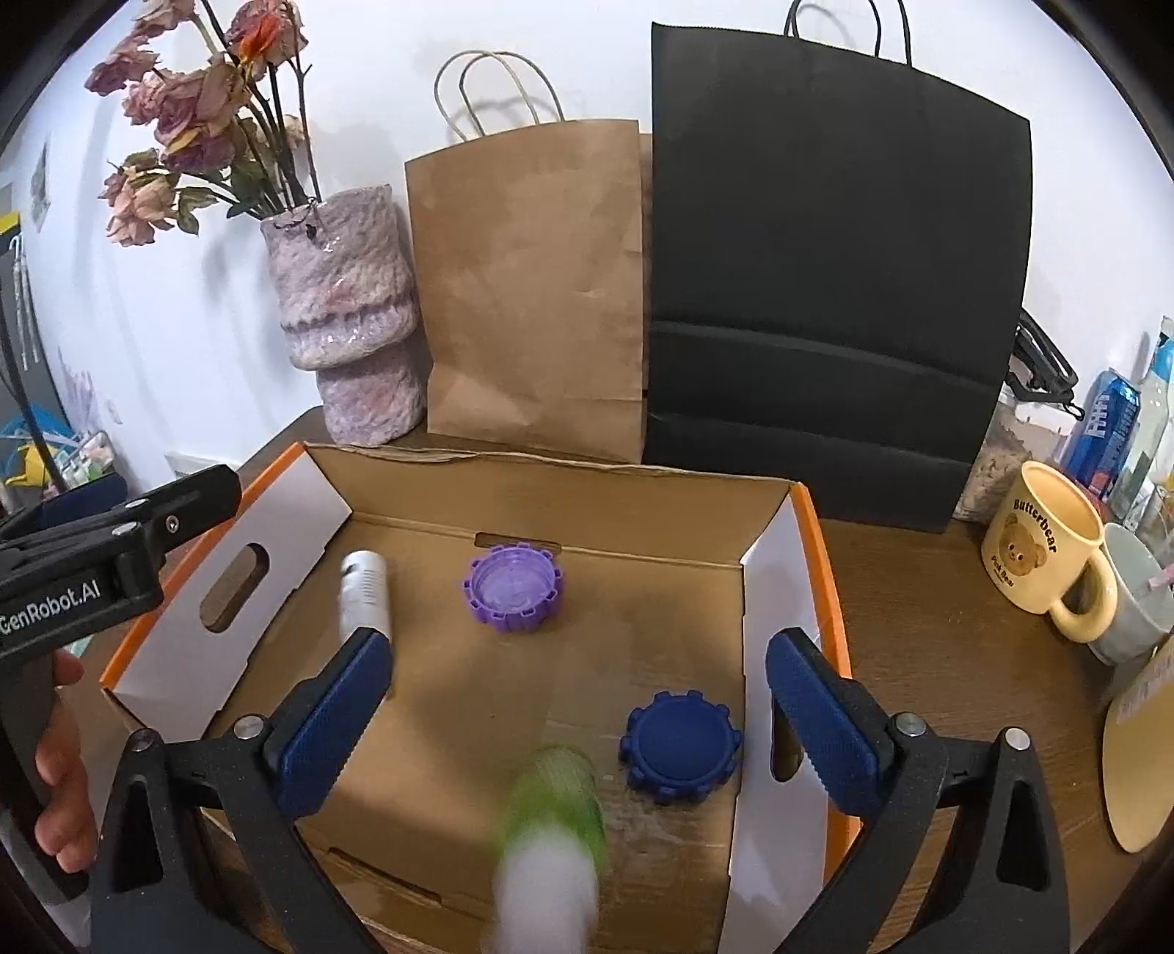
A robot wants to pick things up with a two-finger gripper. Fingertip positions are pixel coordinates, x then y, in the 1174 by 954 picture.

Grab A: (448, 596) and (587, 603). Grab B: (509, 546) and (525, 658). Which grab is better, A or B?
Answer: A

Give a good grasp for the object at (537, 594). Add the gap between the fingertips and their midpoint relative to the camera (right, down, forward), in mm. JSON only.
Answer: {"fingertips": [[461, 578], [580, 612]], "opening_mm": 75, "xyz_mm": [-37, 56, 249]}

